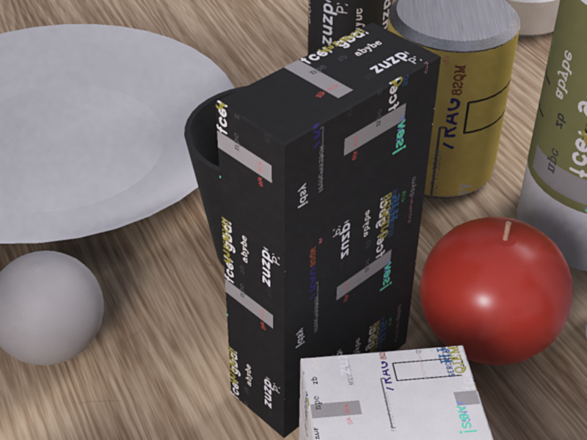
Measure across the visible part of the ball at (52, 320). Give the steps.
True size ≈ 5.5 cm
Edge pixels: (52, 251), (52, 364)
Size in pixels = 364 - 251 = 113 px
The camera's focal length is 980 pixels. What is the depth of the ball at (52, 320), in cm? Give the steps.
Distance = focal length · true size / size in pixels = 980 · 5.5 / 113 = 47.7 cm
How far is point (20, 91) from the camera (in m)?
0.68
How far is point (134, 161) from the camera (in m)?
0.62
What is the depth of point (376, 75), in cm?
38.7
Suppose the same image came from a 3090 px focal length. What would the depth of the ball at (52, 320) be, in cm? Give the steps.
Distance = focal length · true size / size in pixels = 3090 · 5.5 / 113 = 150.4 cm
